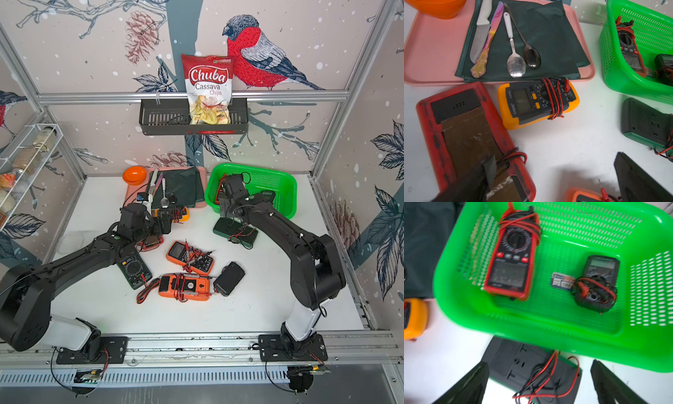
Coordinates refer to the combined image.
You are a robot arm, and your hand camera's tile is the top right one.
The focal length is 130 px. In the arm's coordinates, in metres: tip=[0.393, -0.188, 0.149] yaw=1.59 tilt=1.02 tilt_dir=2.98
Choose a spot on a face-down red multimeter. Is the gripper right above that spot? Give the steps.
Face-down red multimeter: at (465, 132)
Spot straight below the gripper: (532, 162)
Gap right in the picture ≈ -0.095 m
Gap up in the picture ≈ 0.031 m
Picture right, in the arm's axes = (cos(yaw), sin(yaw)) = (cos(1.59), sin(1.59)) = (-0.019, 1.000)
Picture up, in the arm's axes = (-sin(yaw), cos(yaw)) = (-1.000, -0.019)
Move = gap right · picture right + gap up · picture up = -0.095 · (-0.019, 1.000) + 0.031 · (-1.000, -0.019) = (-0.029, -0.096) m
Target = tip + move = (0.393, -0.188) + (-0.029, -0.096) = (0.364, -0.284) m
Distance to move = √((-0.029)² + (-0.096)²) = 0.100 m
Lined up (within 0.02 m)? 0.100 ≥ 0.02, so no
